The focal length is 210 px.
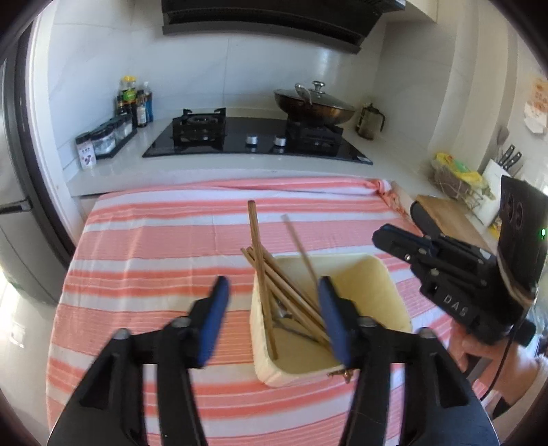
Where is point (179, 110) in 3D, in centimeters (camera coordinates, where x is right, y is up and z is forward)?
(-45.3, 56.9, 84.7)

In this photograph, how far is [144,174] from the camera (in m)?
0.453

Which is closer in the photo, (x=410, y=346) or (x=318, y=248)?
(x=410, y=346)

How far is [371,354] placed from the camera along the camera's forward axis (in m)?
0.062

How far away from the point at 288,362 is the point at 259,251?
169 millimetres

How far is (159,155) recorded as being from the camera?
524 mm

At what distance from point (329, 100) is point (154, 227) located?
686 millimetres

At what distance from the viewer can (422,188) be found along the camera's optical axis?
0.613 m

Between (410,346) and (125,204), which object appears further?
(125,204)

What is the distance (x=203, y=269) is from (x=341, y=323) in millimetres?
299

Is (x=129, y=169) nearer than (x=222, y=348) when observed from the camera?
No

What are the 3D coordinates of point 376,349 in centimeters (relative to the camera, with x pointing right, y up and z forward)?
(4.0, -4.7, 6.3)

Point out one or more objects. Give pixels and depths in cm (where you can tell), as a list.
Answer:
- black gas hob (257, 137)
- cream rectangular plastic utensil box (393, 294): 21.2 cm
- pink-and-white striped cloth (154, 253): 34.8 cm
- metal spoon (282, 314)
- lidded dark wok (313, 103): 57.8 cm

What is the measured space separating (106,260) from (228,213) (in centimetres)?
28.3

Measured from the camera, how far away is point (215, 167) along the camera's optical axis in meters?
0.499

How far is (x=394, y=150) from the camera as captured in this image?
0.841 meters

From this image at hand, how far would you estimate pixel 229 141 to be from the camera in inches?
24.82

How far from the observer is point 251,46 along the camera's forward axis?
0.703m
